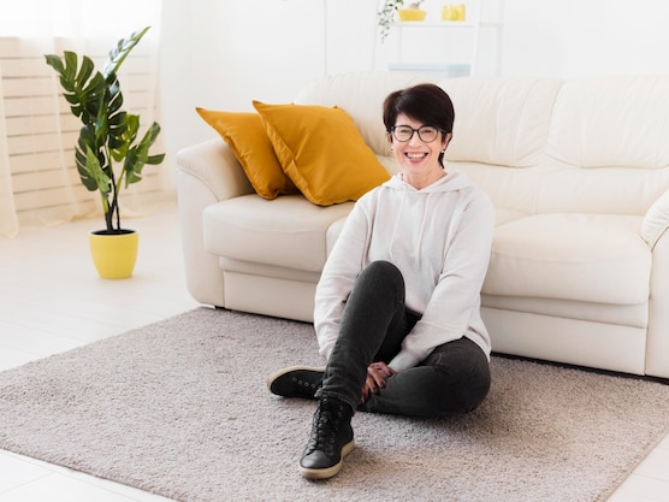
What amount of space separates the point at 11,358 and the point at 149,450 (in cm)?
96

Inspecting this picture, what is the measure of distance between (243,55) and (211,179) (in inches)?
111

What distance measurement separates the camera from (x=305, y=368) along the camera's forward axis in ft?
8.76

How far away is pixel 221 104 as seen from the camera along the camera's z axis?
6.31 metres

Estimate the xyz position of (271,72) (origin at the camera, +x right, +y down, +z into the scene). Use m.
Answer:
(-0.39, -1.10, 6.08)

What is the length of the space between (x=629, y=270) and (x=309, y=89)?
1.66 meters

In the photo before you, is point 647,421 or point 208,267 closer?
point 647,421

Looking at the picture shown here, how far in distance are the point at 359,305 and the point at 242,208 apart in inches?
44.6

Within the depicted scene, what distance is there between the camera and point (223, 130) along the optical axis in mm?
3537

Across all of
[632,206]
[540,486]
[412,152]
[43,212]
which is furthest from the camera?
[43,212]

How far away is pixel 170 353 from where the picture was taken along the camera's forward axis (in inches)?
122

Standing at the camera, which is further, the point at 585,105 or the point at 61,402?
the point at 585,105

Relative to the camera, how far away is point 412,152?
2.59 m

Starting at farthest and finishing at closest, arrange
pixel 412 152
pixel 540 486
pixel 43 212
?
pixel 43 212 → pixel 412 152 → pixel 540 486

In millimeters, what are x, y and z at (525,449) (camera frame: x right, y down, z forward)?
(457, 476, 2354)

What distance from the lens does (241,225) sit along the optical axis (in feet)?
11.0

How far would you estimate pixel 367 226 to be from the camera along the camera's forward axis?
2698mm

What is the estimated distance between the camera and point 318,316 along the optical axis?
2.60m

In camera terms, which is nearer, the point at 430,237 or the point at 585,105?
the point at 430,237

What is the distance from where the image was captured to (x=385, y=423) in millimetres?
2530

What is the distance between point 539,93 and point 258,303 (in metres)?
1.26

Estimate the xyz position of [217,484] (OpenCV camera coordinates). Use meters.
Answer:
(-0.26, 0.52, 2.17)

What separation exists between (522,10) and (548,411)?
3.15m
